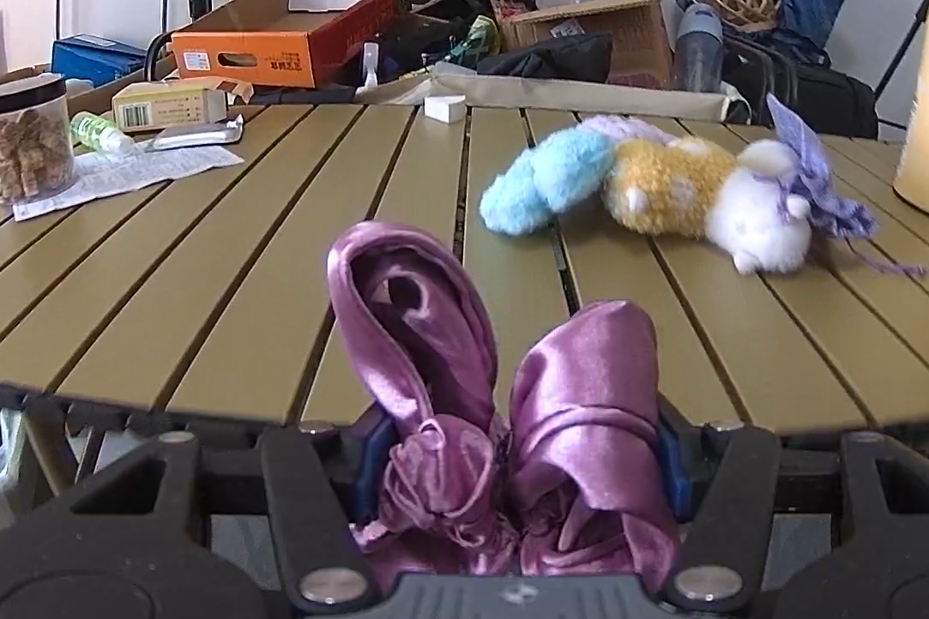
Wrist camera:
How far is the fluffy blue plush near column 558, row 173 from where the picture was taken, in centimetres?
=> 36.4 centimetres
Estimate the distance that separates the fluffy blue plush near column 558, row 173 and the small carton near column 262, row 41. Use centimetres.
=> 53.6 centimetres
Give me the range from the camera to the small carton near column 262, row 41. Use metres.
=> 0.720 metres
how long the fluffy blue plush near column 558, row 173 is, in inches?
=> 3.6 inches
